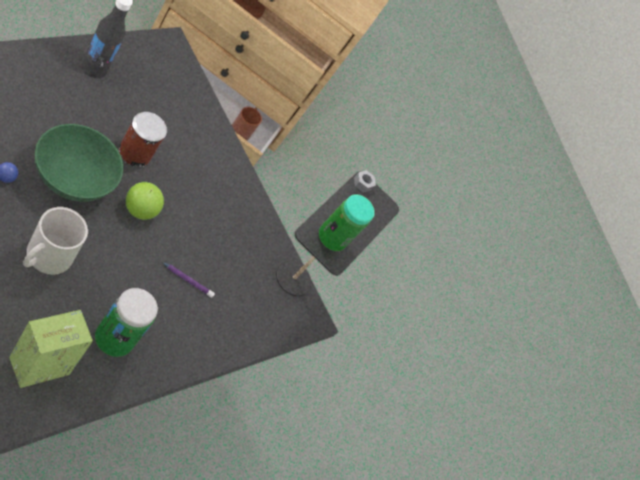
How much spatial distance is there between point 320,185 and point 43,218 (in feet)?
4.79

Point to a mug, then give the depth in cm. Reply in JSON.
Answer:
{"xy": [59, 233], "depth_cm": 187.6}

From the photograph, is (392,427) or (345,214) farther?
(392,427)

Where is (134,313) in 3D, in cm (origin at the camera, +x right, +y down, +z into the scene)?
(-33.8, 13.4, 171.3)

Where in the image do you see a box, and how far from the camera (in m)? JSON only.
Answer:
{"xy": [50, 348], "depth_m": 1.598}

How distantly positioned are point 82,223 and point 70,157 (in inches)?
9.27

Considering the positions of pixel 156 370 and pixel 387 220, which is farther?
pixel 387 220

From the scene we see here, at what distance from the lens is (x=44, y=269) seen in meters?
1.83

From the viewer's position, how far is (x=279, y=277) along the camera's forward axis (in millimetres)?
2089

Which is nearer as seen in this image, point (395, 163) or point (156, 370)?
point (156, 370)

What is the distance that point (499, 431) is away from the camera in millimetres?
2980

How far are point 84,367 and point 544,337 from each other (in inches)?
76.70

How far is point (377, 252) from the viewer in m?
3.12

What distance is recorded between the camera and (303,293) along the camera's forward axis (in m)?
2.10

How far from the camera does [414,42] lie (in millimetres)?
3776

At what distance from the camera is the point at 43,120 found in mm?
2012

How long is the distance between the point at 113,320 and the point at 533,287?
2.02 metres

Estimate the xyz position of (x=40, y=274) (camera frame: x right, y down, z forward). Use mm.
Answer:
(-543, 67, 1831)

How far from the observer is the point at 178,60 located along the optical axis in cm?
228.2
